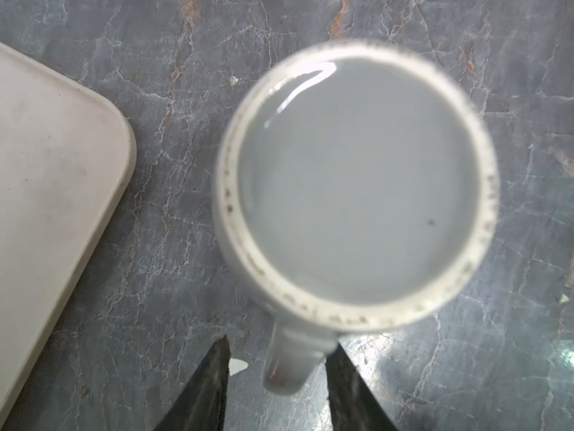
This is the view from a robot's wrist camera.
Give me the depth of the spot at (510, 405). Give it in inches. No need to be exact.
Estimated at 6 in.
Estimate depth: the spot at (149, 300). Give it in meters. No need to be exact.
Somewhere near 0.14 m.
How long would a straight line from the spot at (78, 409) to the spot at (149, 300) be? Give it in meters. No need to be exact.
Approximately 0.07 m.
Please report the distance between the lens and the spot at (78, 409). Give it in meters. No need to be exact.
The camera is 0.14 m from the spot at (78, 409).
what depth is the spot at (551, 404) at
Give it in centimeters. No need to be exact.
I'd estimate 14 cm.
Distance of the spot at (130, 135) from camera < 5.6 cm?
no
